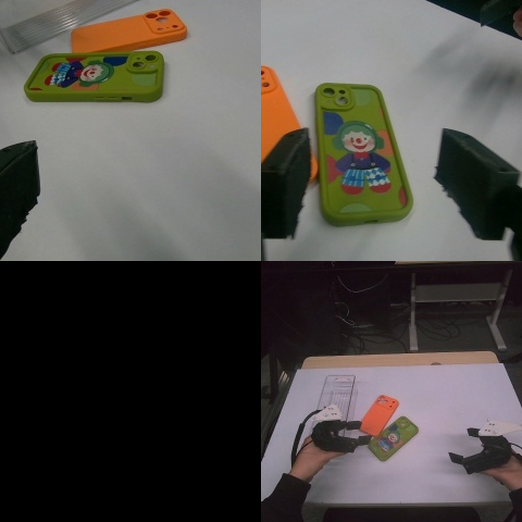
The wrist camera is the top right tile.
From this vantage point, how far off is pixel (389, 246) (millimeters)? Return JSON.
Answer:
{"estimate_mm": 183}
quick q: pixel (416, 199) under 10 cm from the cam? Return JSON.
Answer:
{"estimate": false}
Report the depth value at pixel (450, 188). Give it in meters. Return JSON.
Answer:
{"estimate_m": 0.097}
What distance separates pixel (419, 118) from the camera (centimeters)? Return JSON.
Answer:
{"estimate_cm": 28.4}
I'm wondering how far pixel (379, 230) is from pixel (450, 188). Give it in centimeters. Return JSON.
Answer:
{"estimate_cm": 11.2}
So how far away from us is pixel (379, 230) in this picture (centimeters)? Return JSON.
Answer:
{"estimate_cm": 18.8}
